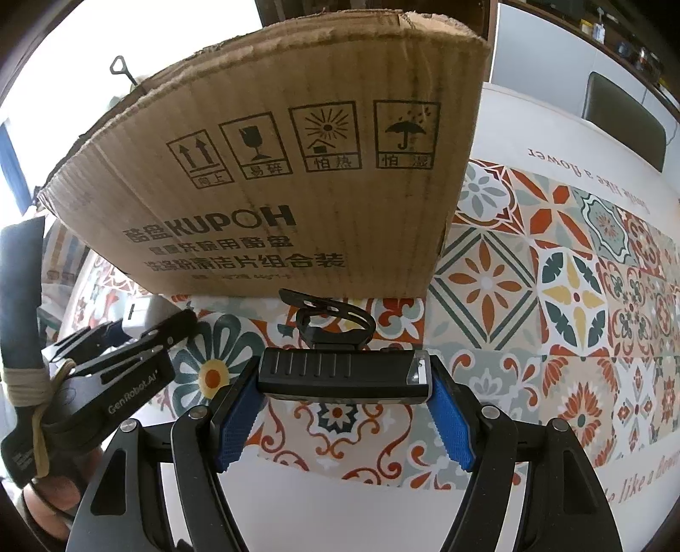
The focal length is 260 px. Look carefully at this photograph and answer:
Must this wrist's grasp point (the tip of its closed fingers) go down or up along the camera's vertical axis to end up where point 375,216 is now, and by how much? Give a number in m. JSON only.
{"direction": "up", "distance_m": 0.065}

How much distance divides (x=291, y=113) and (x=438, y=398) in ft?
0.359

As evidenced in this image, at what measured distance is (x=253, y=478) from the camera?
134 mm

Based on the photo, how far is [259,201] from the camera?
90 mm

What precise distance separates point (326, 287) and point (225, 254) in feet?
0.210

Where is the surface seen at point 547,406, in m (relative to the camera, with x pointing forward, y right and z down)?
(0.127, 0.141, 0.079)

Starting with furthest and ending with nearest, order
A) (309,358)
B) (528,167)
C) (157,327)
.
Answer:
(528,167) > (157,327) > (309,358)

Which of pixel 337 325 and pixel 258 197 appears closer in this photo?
pixel 258 197

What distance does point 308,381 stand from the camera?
4.00 inches

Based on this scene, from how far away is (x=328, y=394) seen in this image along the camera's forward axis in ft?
0.330

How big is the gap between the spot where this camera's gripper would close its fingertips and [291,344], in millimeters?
55

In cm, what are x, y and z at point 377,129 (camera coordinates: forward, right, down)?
(6.1, 0.9, -4.5)

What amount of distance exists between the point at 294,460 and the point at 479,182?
27.6 centimetres

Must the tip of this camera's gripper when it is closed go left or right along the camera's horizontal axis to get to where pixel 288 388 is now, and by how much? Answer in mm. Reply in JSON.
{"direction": "left", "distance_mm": 24}

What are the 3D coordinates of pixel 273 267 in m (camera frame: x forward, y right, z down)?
(0.138, -0.038, -0.014)

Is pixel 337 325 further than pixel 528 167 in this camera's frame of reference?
No

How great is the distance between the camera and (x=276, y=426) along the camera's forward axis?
0.489 ft

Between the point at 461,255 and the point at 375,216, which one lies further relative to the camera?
the point at 461,255

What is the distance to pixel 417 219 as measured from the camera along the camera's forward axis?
9.5cm

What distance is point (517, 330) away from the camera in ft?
0.504

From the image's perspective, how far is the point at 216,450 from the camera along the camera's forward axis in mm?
62

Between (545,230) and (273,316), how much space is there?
0.806 ft

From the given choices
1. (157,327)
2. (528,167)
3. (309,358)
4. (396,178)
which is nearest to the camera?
(396,178)

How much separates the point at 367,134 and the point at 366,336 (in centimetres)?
8.2

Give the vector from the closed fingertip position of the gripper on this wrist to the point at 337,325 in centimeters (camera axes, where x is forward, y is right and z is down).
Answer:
(4.3, -0.6, -1.5)

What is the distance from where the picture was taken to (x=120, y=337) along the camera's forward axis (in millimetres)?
146

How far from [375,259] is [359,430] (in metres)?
0.101
